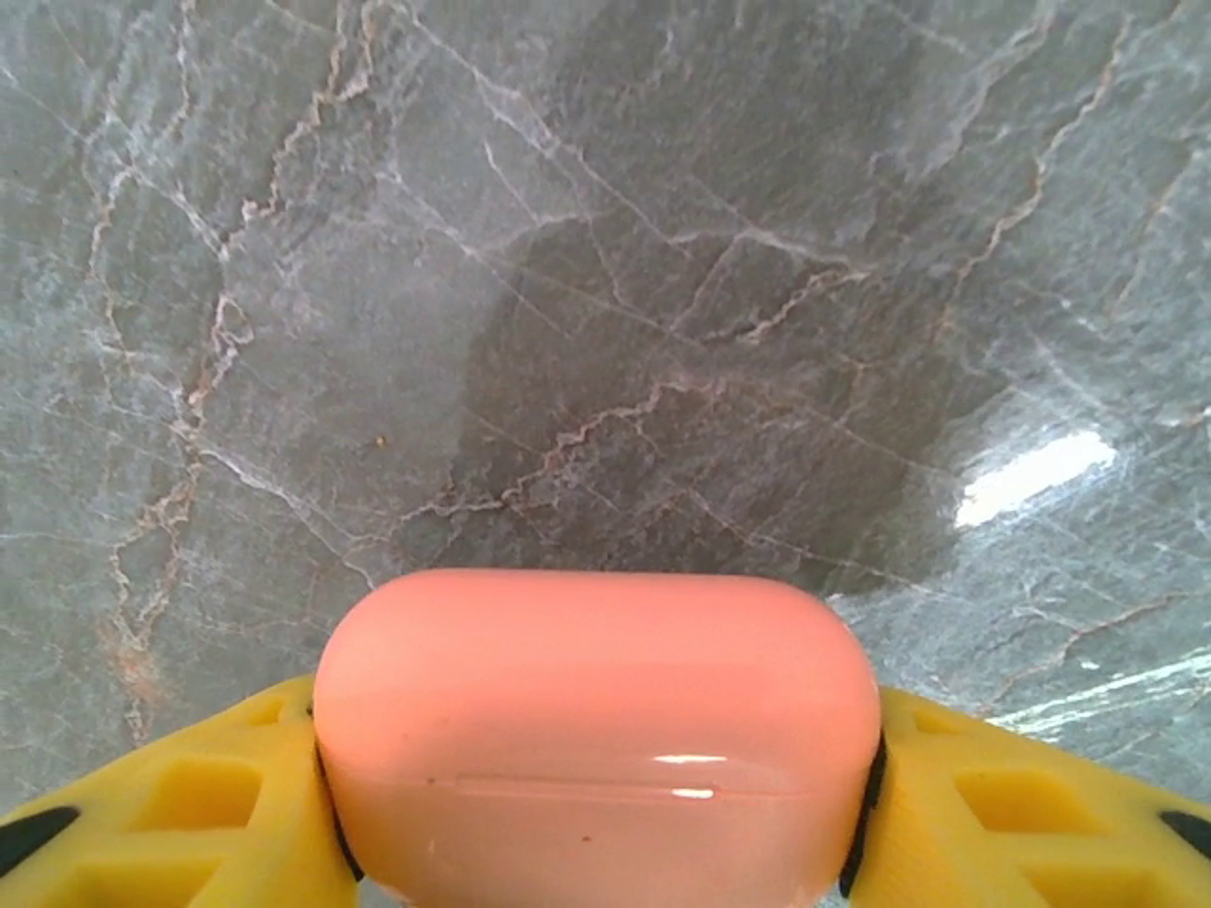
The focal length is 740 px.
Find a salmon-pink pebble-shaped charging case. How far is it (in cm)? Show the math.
Location: (544, 738)
Edges: (318, 738), (877, 738)
Apparent size = 877 - 318 = 559 px
Actual size ≈ 5.5 cm
Distance = focal length × actual size / apparent size = 740 × 5.5 / 559 = 7.3 cm
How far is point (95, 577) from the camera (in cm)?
13.3
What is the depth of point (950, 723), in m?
0.079
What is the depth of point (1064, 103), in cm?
7.2
